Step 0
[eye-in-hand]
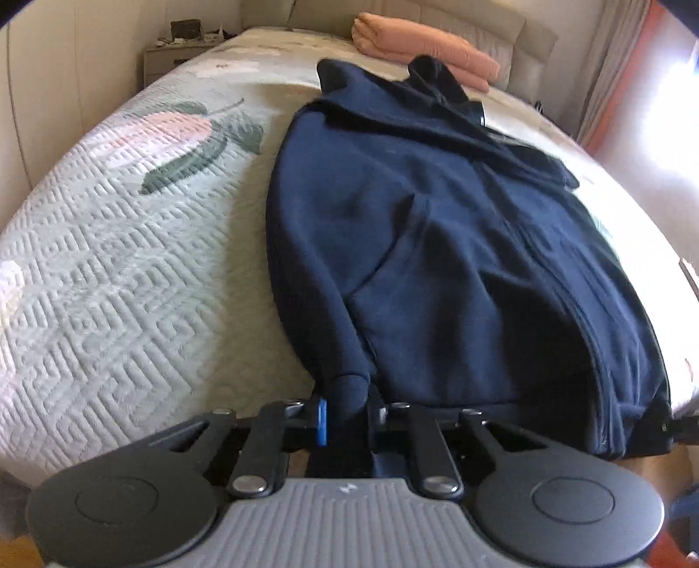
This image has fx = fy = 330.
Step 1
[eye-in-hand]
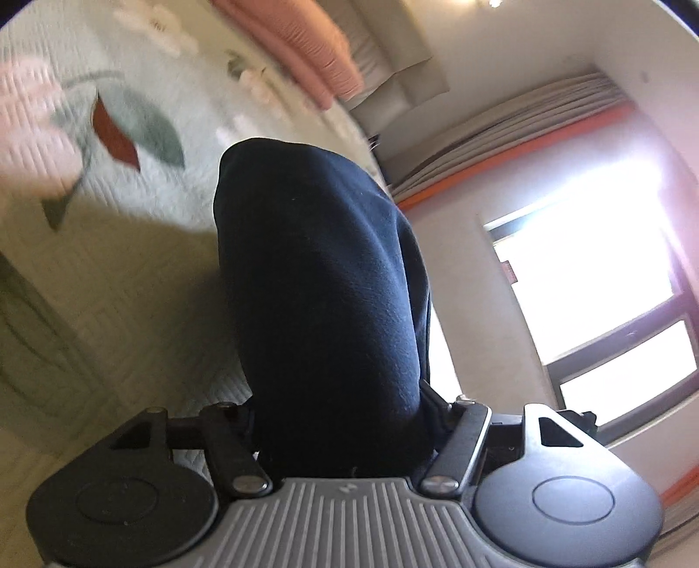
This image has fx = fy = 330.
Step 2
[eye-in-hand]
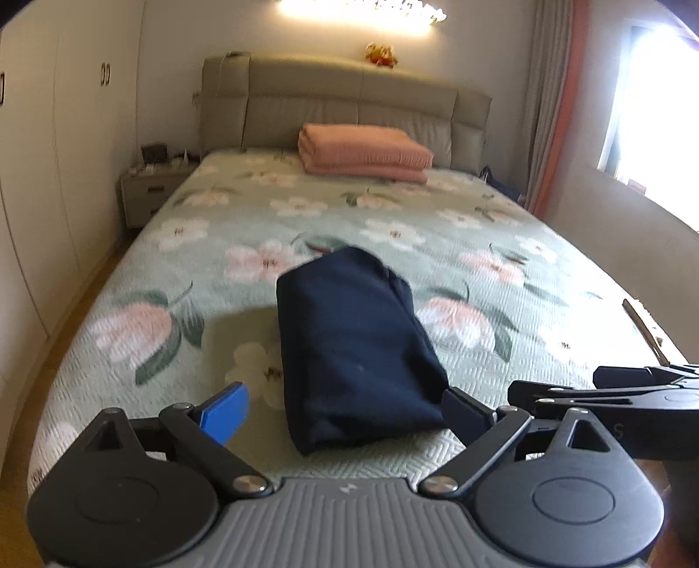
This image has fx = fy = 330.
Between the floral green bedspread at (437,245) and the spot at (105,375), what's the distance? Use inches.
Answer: Approx. 33.9 inches.
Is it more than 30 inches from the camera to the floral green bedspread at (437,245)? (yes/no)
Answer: Yes.
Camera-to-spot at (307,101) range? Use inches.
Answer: Approx. 62.2 inches.
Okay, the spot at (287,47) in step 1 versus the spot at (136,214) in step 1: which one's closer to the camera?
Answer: The spot at (136,214) in step 1.
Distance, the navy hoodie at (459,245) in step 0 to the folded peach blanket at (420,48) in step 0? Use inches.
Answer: Approx. 50.5 inches.
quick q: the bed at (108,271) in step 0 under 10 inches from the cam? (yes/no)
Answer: Yes.
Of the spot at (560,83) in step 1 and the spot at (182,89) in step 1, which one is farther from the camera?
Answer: The spot at (560,83) in step 1.
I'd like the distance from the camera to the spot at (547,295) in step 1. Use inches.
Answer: Approx. 65.4 inches.
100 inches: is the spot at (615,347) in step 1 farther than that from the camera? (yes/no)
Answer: No.
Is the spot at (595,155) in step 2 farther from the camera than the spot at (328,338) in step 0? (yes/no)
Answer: Yes.
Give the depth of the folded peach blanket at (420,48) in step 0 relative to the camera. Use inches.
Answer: Approx. 39.4 inches.
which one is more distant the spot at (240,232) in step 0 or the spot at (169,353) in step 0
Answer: The spot at (240,232) in step 0.
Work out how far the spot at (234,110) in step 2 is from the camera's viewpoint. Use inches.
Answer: Approx. 60.1 inches.
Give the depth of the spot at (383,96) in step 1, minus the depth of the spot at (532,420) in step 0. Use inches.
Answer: 50.5 inches.
